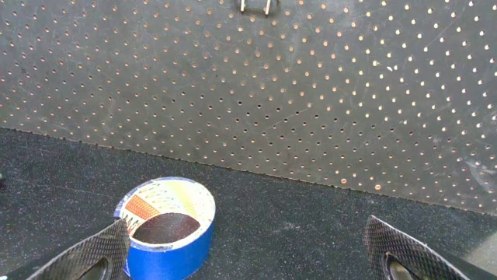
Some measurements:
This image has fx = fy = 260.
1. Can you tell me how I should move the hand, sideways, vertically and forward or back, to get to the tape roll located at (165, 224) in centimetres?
9.3 centimetres to the left, 13.9 centimetres down and 12.9 centimetres forward
